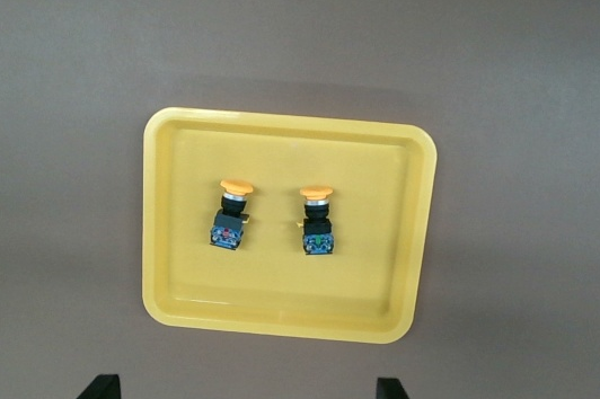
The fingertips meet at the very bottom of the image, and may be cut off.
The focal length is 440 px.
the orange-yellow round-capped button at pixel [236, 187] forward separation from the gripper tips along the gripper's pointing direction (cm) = 36
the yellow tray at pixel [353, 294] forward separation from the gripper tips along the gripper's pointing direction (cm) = 39
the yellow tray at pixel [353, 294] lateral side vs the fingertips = right
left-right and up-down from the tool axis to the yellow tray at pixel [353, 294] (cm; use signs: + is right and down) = 11, 7
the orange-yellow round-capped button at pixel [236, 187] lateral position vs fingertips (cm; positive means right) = -4
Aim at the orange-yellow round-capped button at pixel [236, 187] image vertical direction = up
